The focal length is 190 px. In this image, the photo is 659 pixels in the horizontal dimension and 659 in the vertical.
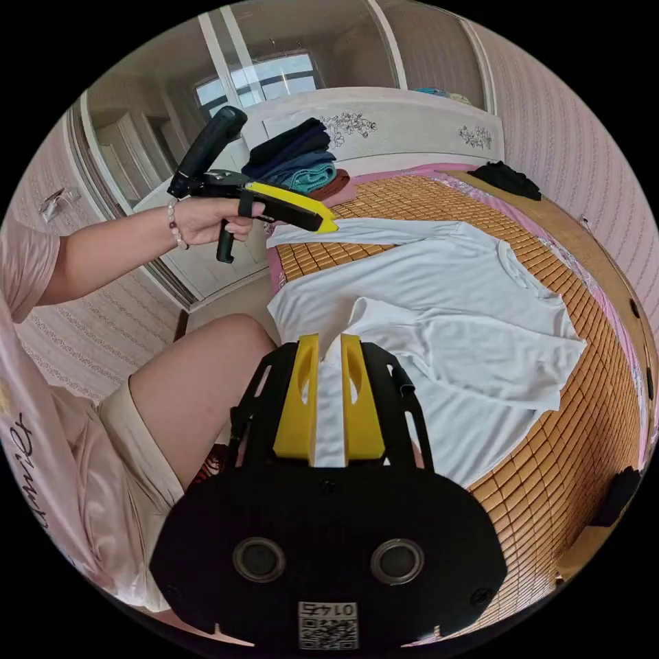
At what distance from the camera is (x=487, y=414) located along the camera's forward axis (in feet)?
0.73

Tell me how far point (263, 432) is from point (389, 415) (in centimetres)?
4.8

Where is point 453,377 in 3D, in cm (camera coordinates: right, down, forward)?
(19.0, 6.4, 26.4)

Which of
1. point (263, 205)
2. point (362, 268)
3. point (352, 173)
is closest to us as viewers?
point (263, 205)

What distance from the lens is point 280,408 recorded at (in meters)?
0.07

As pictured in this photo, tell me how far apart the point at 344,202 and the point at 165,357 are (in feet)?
2.53

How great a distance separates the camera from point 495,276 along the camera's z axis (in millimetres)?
347

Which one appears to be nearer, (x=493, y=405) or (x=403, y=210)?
(x=493, y=405)

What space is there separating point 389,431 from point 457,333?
1.015ft

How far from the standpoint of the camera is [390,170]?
840 millimetres

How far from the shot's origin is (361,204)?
63.2cm

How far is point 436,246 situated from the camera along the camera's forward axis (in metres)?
0.41

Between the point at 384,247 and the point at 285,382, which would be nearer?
the point at 285,382

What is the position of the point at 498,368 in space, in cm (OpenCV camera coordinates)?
(27.9, 5.2, 25.0)

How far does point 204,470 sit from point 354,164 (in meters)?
1.37

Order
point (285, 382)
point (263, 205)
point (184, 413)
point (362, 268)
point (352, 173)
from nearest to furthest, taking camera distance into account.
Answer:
point (285, 382)
point (263, 205)
point (184, 413)
point (362, 268)
point (352, 173)

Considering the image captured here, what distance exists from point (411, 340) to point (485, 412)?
0.552 ft

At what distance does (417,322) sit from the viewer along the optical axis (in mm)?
328

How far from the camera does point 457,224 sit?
0.44 metres

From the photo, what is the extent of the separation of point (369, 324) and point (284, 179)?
585mm

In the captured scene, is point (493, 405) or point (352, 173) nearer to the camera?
point (493, 405)

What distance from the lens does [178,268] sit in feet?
3.44

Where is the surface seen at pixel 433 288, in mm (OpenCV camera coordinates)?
(210, -99, 360)
